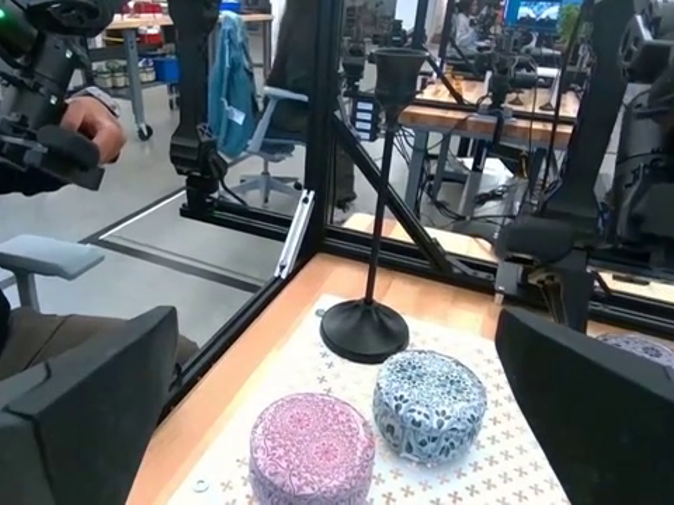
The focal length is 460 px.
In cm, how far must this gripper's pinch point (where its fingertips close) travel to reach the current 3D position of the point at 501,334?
3.7

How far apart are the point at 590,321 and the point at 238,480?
0.593 metres

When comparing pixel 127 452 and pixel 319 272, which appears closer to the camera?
pixel 127 452

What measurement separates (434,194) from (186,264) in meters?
1.633

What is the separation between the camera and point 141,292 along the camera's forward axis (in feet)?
6.697

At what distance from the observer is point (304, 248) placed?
0.753 metres

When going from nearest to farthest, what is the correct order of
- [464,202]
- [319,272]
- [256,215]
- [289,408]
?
1. [289,408]
2. [319,272]
3. [256,215]
4. [464,202]

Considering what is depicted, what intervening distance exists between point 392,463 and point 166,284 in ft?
6.721

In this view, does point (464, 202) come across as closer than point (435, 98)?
No

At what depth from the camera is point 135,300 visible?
1985mm

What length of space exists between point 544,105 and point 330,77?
5.411 feet

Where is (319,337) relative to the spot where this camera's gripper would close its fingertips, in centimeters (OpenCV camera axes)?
(-1.6, 4.8, 24.3)

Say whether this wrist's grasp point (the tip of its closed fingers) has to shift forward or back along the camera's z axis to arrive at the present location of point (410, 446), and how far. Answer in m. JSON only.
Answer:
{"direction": "forward", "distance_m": 0.138}

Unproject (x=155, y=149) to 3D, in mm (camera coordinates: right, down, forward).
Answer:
(-1580, -896, 3821)

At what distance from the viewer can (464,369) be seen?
10.98 inches

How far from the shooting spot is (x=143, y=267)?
2235mm

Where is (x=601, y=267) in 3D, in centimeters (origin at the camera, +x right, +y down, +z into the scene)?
(17.8, 1.0, 32.2)

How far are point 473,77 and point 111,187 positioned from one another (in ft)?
7.980

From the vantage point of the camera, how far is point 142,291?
6.734 ft

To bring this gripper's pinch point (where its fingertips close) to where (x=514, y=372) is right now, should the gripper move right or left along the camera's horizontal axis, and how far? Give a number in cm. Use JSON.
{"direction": "right", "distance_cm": 3.7}

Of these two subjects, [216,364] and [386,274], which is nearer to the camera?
[216,364]

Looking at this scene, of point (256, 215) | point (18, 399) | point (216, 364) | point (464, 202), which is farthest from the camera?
point (464, 202)

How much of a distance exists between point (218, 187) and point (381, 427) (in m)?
0.683

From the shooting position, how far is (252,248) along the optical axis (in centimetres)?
247.3

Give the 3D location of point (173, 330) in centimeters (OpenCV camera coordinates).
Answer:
(-3.9, 1.9, 10.5)

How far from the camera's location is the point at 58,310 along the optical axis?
1.880 metres

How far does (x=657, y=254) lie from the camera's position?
31.1 cm
